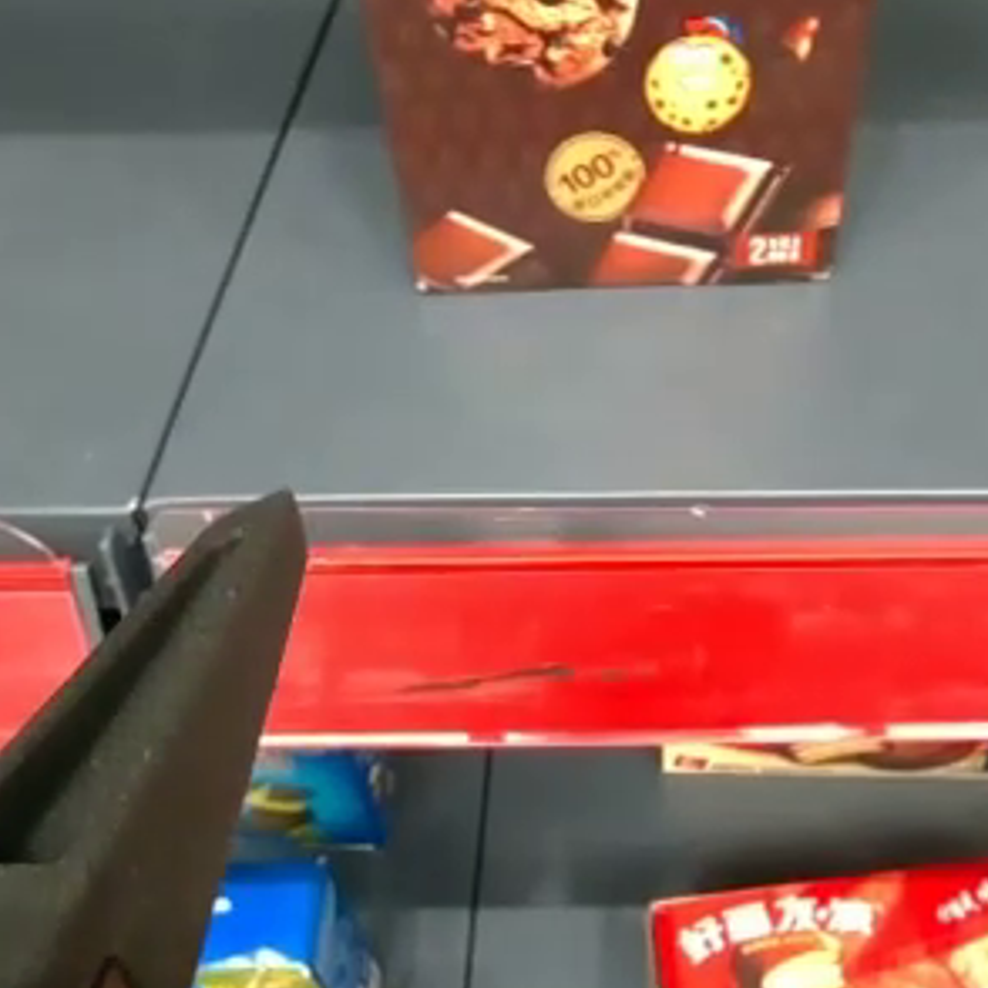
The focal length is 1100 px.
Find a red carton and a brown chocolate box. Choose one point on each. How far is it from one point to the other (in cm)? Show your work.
Red carton: at (945, 939), depth ≈ 43.7 cm
Brown chocolate box: at (613, 115), depth ≈ 20.5 cm
Difference in the image plane ≈ 26.5 cm
Depth difference = 43.7 − 20.5 = 23.2 cm
Straight-line distance = √(difference in the image plane² + depth difference²) = √(26.5² + 23.2²) = 35.2 cm
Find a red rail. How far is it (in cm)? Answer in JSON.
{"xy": [724, 636], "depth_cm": 20.5}
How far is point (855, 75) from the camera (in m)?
0.20
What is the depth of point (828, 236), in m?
0.23
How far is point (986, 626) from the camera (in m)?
0.20
